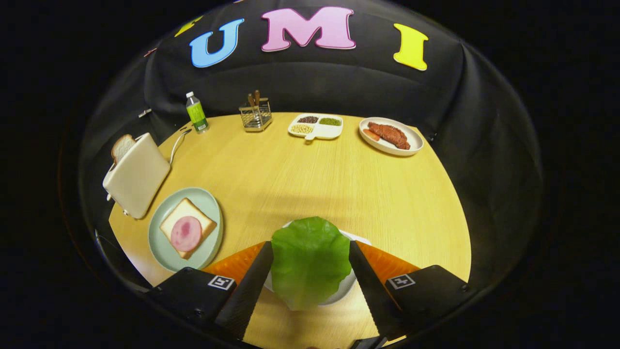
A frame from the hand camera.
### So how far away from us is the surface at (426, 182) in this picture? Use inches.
approximately 12.0 inches

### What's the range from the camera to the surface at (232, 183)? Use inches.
approximately 12.5 inches

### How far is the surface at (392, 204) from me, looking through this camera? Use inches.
approximately 10.7 inches

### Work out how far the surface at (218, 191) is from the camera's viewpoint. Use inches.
approximately 11.9 inches

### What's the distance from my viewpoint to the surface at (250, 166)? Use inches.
approximately 14.1 inches

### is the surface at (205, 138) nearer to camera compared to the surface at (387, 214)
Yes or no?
no

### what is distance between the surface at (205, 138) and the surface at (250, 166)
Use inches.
approximately 12.5 inches

